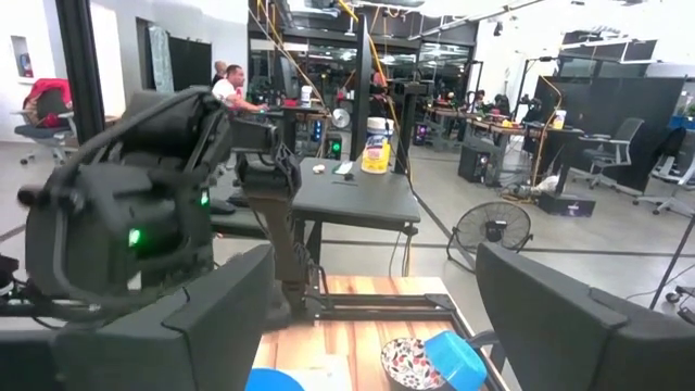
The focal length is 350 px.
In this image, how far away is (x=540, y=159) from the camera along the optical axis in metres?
4.31

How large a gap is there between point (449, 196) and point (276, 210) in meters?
4.06

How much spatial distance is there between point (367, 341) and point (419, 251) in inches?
92.77

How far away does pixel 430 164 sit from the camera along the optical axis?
577.7 cm

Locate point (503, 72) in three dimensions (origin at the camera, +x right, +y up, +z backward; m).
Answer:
(2.458, 1.942, -5.409)

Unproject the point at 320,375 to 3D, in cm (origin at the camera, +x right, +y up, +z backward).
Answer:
(-3.1, -23.7, -46.8)

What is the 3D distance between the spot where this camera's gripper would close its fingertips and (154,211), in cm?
19.0

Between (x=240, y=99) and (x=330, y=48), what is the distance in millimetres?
1971

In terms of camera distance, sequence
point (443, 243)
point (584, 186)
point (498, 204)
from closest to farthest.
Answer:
point (498, 204)
point (443, 243)
point (584, 186)

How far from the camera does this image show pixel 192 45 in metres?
5.27

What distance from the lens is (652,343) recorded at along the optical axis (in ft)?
0.17

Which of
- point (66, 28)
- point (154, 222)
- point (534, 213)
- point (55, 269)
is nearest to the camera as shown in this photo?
point (55, 269)

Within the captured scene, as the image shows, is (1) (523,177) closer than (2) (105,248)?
No

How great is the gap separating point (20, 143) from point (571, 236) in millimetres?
6735

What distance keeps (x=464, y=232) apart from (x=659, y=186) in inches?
161.06

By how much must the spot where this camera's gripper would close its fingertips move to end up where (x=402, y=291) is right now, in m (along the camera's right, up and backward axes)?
(0.139, -0.223, -0.799)

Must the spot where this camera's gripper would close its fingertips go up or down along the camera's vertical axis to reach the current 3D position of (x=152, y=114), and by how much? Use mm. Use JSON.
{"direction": "up", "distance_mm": 81}

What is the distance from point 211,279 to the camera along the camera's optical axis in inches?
3.04

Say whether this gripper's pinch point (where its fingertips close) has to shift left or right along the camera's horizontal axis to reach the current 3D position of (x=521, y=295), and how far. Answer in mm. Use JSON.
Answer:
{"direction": "right", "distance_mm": 32}

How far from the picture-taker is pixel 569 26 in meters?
4.88

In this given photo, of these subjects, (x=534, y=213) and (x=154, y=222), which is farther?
(x=534, y=213)

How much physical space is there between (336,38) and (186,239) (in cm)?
539.6

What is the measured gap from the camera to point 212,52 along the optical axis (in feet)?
17.79

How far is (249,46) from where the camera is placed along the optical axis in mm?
5324

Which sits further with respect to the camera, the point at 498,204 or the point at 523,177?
the point at 523,177

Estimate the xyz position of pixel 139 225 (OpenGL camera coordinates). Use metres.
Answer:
(-0.128, -0.017, -0.219)

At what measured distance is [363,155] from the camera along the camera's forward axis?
1.43m
